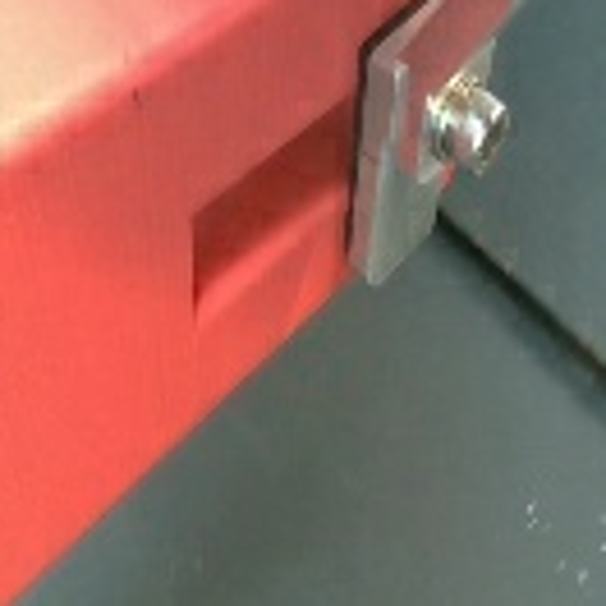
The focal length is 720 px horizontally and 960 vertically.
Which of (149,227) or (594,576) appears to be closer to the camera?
(149,227)

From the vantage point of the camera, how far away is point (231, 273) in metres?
0.13

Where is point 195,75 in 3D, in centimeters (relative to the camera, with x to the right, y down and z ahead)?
(-1.5, -2.4, 10.0)

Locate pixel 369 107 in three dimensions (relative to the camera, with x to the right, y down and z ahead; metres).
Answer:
(0.012, -0.026, 0.130)

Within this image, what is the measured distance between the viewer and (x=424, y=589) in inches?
9.07

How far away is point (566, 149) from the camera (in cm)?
27.4

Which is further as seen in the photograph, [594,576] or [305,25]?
[594,576]

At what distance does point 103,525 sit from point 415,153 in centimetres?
15.6

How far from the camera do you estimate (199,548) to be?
0.765 feet

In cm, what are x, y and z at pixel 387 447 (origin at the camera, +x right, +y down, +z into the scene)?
(3.0, 3.8, 25.4)

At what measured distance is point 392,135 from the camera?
0.424 ft

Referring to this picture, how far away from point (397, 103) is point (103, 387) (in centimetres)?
6.1

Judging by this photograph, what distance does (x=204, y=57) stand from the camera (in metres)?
0.10

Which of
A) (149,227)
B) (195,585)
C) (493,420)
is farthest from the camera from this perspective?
(493,420)

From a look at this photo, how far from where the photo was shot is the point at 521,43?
285mm

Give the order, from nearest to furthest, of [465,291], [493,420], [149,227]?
[149,227], [493,420], [465,291]

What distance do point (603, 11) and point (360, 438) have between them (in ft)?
0.49

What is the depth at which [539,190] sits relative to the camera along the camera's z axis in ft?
0.91

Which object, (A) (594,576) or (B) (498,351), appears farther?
(B) (498,351)

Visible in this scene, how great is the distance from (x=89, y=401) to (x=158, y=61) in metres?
0.04

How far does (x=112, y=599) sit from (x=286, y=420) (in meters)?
0.07

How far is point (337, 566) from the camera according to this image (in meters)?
0.23

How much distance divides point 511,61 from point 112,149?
0.23 m
